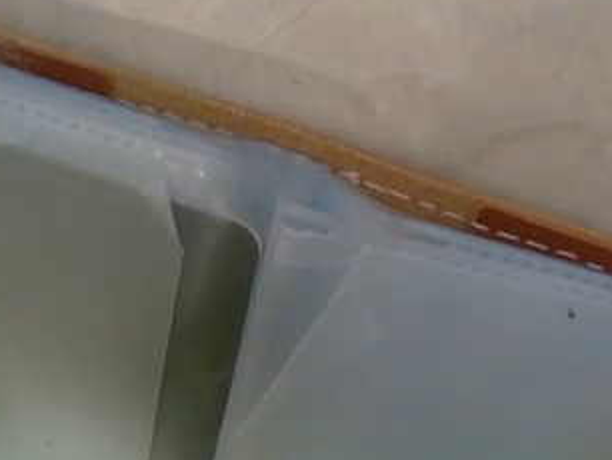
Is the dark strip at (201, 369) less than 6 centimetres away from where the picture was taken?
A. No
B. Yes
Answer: A
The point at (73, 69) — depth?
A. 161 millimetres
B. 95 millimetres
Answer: B
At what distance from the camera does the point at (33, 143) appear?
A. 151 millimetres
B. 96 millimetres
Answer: B
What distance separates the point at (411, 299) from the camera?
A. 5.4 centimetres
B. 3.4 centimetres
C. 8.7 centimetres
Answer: C
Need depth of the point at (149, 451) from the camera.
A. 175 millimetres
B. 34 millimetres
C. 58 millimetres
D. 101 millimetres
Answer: D
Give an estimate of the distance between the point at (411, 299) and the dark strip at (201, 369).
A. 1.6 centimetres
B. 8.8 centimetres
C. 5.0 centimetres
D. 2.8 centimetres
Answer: D
